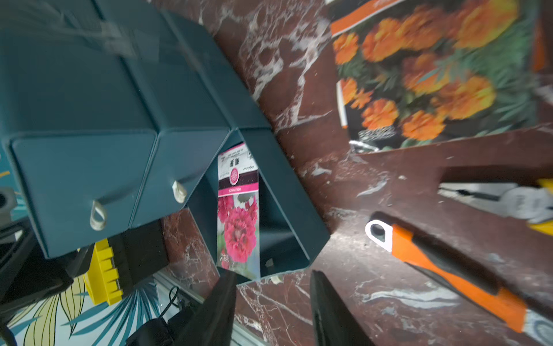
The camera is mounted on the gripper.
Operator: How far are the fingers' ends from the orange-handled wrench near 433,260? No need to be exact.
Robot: 16 cm
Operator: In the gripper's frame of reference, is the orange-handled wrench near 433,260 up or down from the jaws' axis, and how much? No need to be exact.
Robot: 6 cm down
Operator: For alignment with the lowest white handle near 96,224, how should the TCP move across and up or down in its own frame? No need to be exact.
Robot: 16 cm left / 3 cm down
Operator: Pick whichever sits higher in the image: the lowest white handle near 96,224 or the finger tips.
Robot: the lowest white handle near 96,224
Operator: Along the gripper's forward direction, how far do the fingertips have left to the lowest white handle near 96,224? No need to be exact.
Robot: 8 cm
